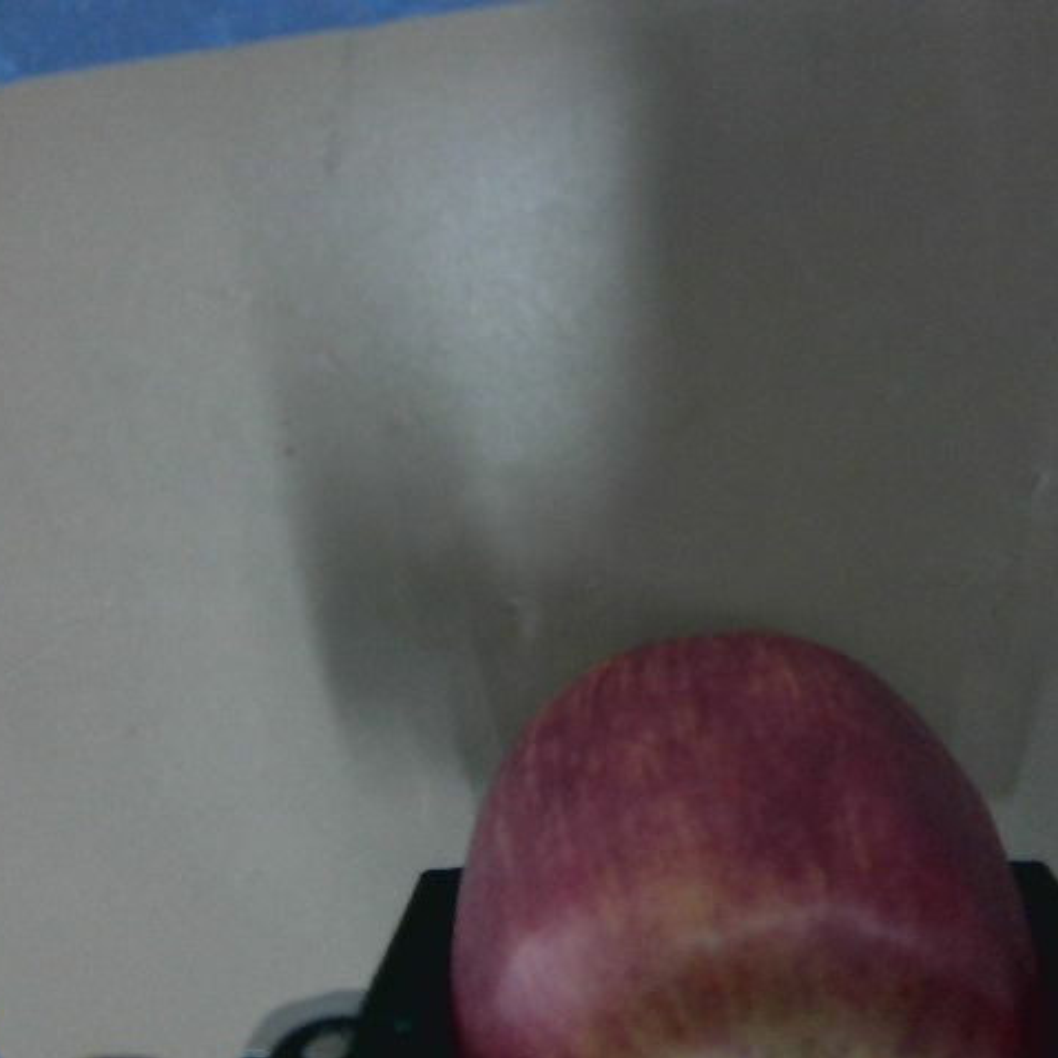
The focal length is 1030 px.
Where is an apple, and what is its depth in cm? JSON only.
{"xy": [733, 862], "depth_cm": 10.7}
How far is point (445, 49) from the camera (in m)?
0.12
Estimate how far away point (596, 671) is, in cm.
13.9
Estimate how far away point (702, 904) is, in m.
0.10
